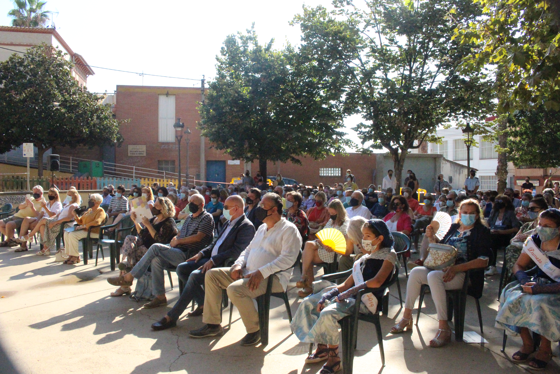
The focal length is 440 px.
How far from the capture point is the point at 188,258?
556 cm

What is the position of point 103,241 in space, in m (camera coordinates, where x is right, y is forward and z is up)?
(-3.07, 7.59, -0.94)

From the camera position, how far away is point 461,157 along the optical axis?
4381 centimetres

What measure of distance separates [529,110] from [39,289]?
1104 centimetres

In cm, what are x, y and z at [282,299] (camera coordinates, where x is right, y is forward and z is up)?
(3, 470, -120)

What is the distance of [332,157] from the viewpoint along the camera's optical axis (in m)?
29.4

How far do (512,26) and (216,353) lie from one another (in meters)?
6.39

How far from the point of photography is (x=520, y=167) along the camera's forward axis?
29.8 m

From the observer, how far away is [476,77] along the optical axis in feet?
40.6

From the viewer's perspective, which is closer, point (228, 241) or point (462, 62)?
point (228, 241)

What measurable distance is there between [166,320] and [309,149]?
1517 cm

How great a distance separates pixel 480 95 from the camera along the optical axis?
12.6 meters

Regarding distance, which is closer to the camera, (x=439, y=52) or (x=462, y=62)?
(x=462, y=62)

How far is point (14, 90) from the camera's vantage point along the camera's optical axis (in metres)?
21.4

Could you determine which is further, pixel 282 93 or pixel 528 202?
pixel 282 93

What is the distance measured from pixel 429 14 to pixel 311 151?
26.7 feet

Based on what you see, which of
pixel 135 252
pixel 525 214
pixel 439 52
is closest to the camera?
pixel 135 252

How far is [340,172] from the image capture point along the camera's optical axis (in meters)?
29.8

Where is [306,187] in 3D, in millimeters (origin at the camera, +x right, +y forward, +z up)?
(847, 13953, -19)

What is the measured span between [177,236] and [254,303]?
6.48 feet

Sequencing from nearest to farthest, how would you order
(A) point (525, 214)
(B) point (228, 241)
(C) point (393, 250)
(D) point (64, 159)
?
(C) point (393, 250)
(B) point (228, 241)
(A) point (525, 214)
(D) point (64, 159)

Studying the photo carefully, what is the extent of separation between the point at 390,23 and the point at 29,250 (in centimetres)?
1143

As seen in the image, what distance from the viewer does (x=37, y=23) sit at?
36.0 metres
